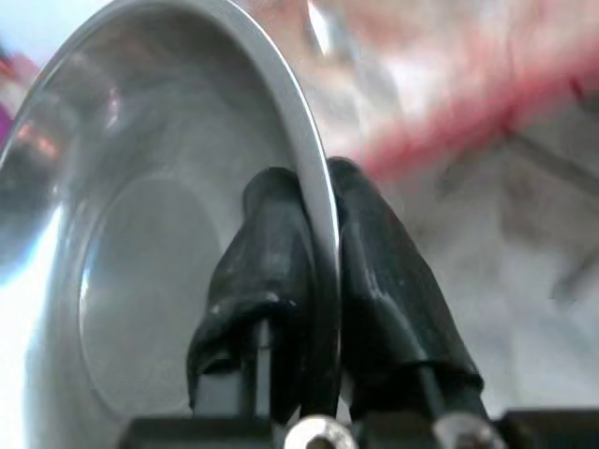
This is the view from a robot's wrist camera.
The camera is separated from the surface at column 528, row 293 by 85.2 cm.
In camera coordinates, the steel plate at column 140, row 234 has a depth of 15.7 cm.
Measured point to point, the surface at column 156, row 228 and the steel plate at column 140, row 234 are 1.2 cm apart.
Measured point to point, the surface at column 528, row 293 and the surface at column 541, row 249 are 13.1 cm apart.
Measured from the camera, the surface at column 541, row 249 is 91.2 cm away.
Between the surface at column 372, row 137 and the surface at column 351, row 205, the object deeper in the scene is the surface at column 372, row 137.
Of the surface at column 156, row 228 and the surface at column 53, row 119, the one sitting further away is the surface at column 53, row 119.
